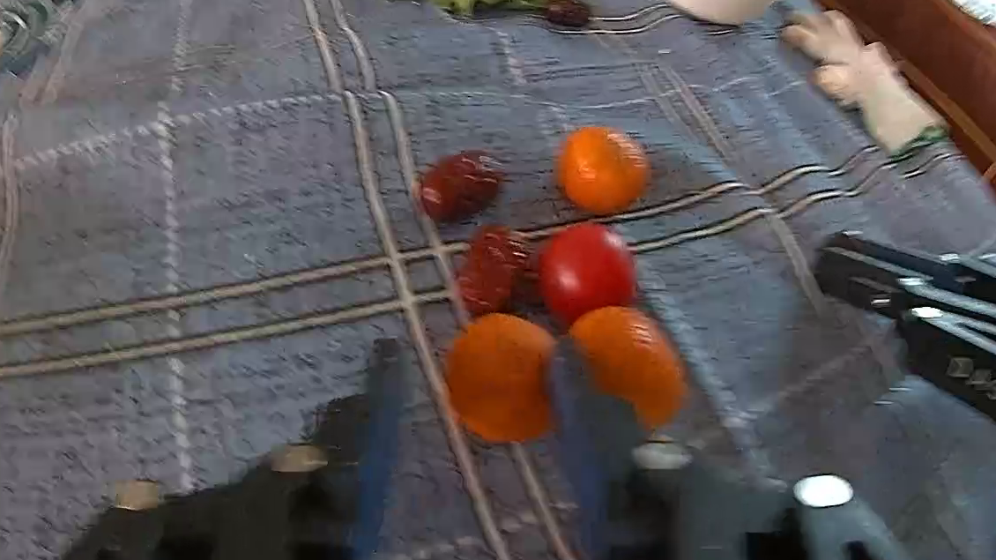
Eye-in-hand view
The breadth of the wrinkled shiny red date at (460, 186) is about 2.1cm.
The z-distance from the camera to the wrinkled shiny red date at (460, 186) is 17.8cm.
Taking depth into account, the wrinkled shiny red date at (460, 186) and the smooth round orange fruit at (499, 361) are 7.1cm apart.
